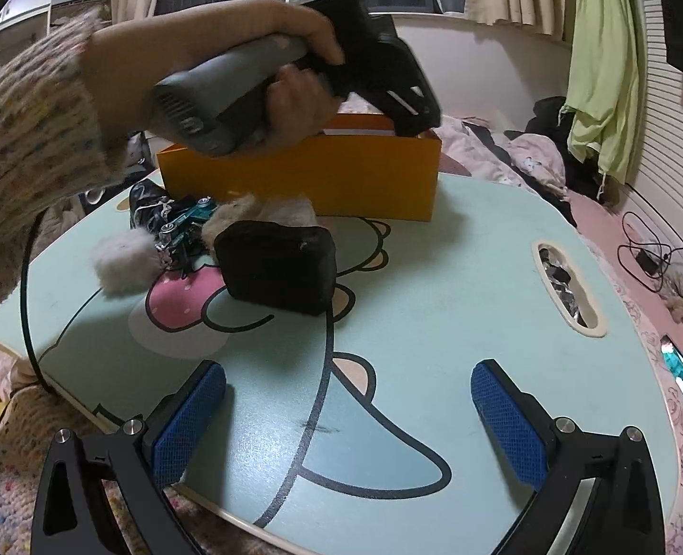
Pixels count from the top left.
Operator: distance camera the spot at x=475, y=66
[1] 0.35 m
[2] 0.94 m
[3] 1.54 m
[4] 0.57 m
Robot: 2
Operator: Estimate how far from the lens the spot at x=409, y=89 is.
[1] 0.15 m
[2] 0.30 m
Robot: 1
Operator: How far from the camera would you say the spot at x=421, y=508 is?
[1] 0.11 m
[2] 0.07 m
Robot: 2
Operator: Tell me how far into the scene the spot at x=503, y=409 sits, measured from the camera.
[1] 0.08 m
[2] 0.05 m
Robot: 1
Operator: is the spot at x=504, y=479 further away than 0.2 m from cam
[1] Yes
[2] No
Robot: 2
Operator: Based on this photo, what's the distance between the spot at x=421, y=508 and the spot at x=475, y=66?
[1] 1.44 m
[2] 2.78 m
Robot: 1
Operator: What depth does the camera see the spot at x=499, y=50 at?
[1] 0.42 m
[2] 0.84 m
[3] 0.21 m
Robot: 2
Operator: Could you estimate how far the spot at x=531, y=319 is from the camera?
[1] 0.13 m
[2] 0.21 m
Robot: 1
